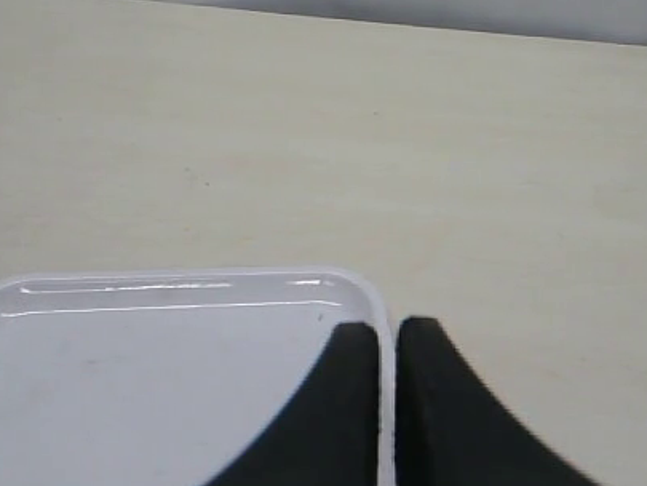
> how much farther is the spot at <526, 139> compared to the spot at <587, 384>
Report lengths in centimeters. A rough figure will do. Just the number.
17
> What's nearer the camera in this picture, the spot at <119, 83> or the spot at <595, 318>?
spot at <595, 318>
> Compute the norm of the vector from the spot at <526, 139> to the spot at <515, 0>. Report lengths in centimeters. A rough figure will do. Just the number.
19
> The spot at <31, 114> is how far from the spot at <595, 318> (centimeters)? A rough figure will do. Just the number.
38
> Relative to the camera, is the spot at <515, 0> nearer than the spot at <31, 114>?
no
